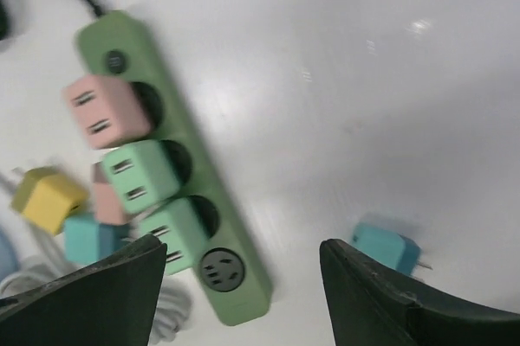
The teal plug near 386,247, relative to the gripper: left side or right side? right
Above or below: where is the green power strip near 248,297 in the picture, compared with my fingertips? below
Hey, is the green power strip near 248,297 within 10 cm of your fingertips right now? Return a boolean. false
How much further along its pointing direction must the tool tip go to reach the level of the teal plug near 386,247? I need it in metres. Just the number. 0.053
